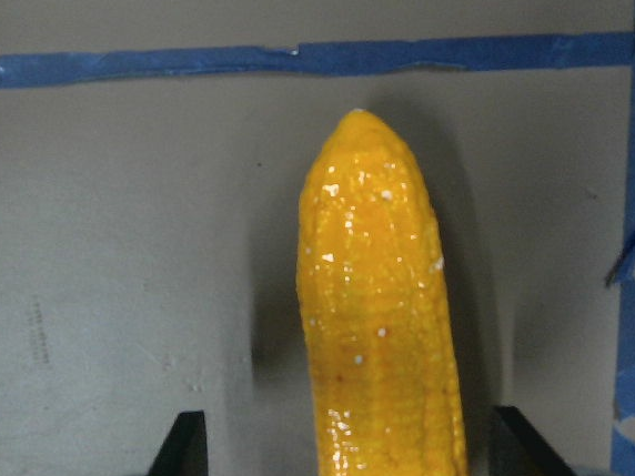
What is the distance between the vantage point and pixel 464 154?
0.515 ft

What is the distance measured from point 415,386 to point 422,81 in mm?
88

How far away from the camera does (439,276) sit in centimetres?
13.3

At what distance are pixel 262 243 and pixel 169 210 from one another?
0.100 ft

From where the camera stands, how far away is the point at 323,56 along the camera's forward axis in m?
0.15

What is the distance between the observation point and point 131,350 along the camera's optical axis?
16.5 centimetres

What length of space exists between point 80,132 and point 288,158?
6.3cm

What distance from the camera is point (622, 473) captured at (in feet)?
0.58

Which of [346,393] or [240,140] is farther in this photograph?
[240,140]

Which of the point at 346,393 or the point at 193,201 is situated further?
the point at 193,201

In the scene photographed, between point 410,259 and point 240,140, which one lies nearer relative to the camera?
point 410,259

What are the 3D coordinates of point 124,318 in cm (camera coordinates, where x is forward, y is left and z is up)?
(16.3, 6.2, -2.6)

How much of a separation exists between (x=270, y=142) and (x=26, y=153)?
74 mm

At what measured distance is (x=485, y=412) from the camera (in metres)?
0.17

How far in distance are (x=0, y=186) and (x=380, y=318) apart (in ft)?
0.40

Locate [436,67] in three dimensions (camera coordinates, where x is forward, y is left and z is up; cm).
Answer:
(15.2, -3.5, 5.1)

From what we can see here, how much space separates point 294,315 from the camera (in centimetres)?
16.4

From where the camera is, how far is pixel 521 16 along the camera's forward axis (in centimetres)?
15.1

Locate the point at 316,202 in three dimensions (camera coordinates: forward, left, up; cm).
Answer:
(13.0, 0.0, 0.9)

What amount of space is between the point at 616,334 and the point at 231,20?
15.6 centimetres

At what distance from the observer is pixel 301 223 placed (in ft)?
0.45
